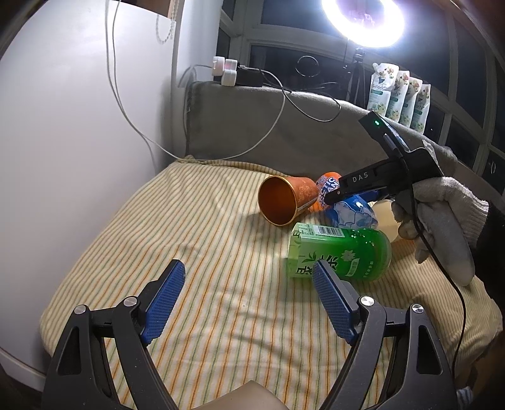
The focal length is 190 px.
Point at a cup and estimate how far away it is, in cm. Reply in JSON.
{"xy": [285, 199], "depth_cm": 30.2}
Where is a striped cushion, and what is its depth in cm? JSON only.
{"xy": [132, 240], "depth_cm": 22.5}
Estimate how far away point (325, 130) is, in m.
0.397
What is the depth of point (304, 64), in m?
0.900
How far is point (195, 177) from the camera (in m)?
0.379
